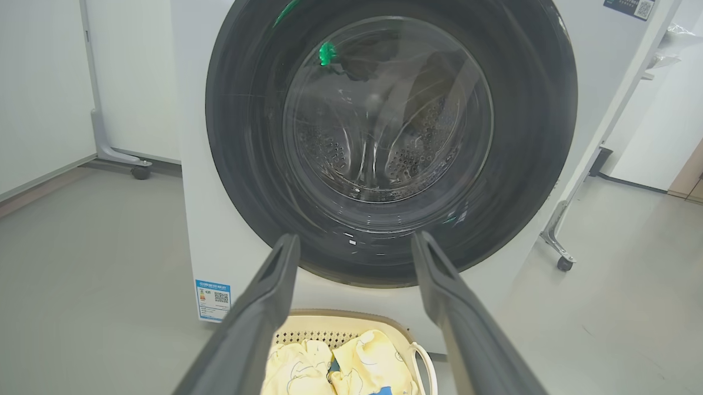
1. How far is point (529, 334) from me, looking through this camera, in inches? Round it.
26 inches
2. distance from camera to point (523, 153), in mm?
345 millimeters
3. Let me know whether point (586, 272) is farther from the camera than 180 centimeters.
No
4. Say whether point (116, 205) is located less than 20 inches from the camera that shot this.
No
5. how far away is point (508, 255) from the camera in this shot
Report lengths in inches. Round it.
18 inches
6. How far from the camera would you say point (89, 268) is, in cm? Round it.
64 centimeters
